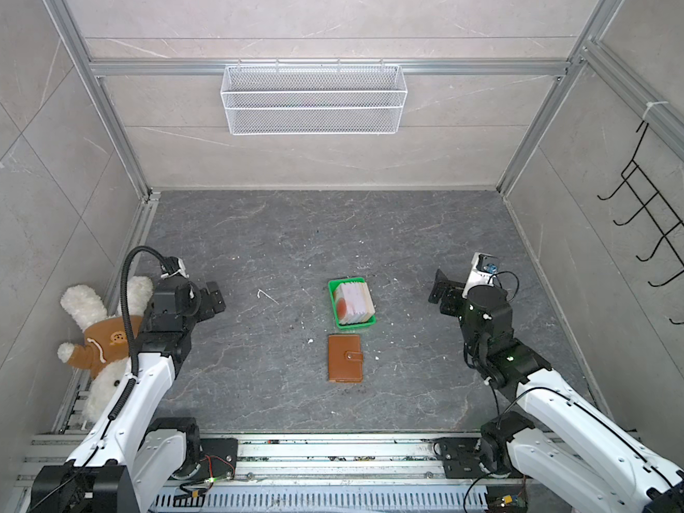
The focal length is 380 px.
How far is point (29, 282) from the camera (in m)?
0.76
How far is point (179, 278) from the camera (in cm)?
68.1
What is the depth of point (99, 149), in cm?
102.0
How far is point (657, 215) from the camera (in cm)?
74.0
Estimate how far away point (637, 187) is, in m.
0.78
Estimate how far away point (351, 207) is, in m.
1.19
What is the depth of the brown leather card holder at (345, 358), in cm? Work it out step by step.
Physical size ≈ 11.0 cm
Edges: (345, 333), (345, 382)
Size in the image = 382 - 333 = 49 px
Depth = focal length × physical size / size in the image = 380 × 11.0 / 49 = 85.3 cm
